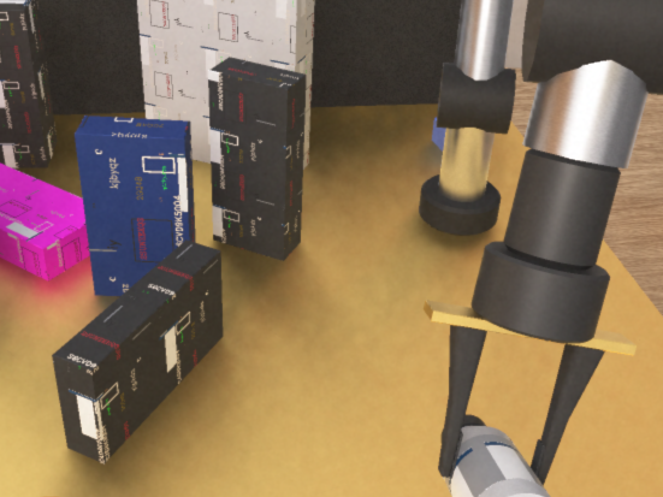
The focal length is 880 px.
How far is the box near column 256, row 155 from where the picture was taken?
88.1 centimeters.

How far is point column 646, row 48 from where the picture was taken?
40.9 centimeters.

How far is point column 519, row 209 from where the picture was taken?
45.0 centimeters.

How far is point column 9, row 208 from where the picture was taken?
92.3 centimeters.

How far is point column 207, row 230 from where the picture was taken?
98.0 centimeters.

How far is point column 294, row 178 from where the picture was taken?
90.2 centimeters.

